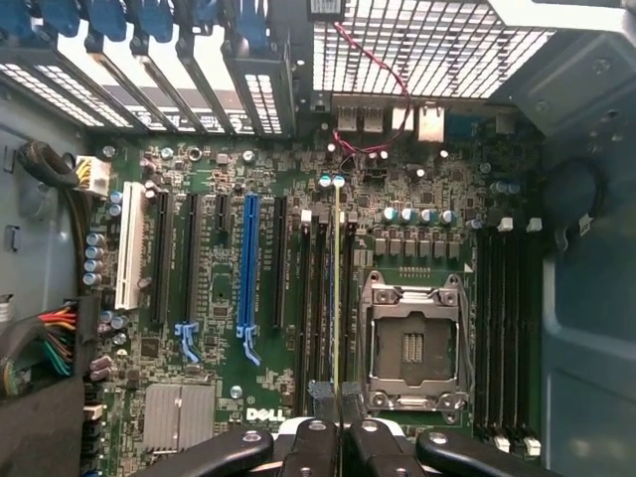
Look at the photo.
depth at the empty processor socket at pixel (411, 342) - 10.7 in
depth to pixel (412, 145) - 10.9 in
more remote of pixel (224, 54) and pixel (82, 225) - pixel (82, 225)
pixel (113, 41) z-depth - 6.8 in
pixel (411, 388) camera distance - 10.5 in
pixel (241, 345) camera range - 10.8 in
